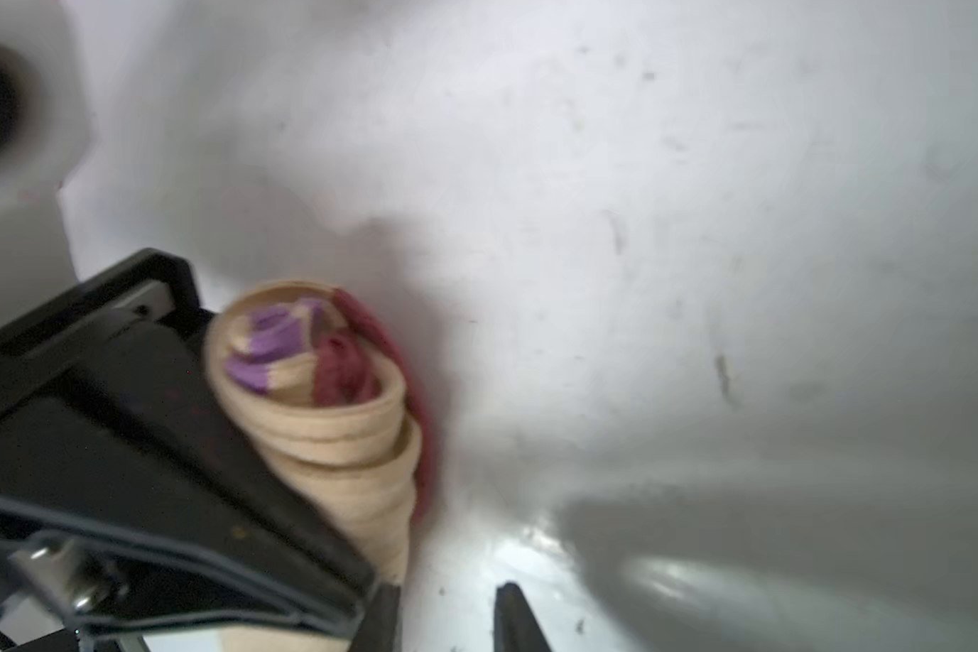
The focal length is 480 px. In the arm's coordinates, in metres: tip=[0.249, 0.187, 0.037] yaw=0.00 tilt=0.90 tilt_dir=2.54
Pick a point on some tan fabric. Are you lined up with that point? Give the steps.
Tan fabric: pixel (346, 454)
Where the gripper would land if lowered straight down: (520, 560)
Offset right in the picture ≈ -0.022 m
Offset up in the picture ≈ 0.026 m
Picture right, in the arm's axes = (cos(yaw), sin(yaw)) = (cos(0.00), sin(0.00)) = (1.000, 0.000)
Picture up, in the arm's axes = (-sin(yaw), cos(yaw)) = (0.000, 1.000)
Move = offset right * picture right + offset up * picture up = -0.022 * (1.000, 0.000) + 0.026 * (0.000, 1.000) = (-0.022, 0.026) m
New position = tip + move = (0.249, 0.187) + (-0.022, 0.026) = (0.227, 0.213) m
Length of the move = sqrt((-0.022)^2 + 0.026^2) = 0.034 m
Lined up (within 0.02 m)? 0.034 >= 0.02, so no
